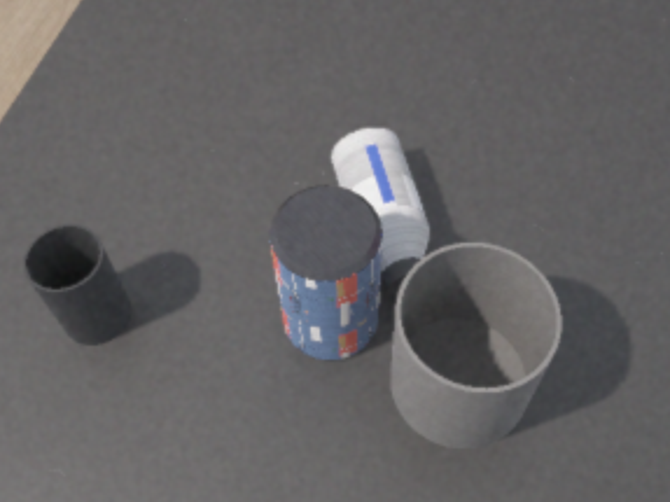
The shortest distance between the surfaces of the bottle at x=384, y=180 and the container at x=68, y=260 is 6.4 inches.
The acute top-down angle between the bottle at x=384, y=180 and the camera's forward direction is 11 degrees.
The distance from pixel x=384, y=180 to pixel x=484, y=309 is 4.5 inches.
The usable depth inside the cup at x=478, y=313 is 3.9 inches.
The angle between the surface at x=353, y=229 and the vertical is 90 degrees.
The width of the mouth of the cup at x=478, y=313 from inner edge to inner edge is 3.5 inches.
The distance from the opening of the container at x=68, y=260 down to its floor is 2.9 inches.
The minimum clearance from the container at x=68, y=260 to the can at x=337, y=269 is 4.2 inches.
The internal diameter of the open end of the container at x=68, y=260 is 1.8 inches.
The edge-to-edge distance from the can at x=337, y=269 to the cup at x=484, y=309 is 0.7 inches.
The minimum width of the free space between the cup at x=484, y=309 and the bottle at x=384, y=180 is 0.7 inches.
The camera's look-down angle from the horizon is 60 degrees.
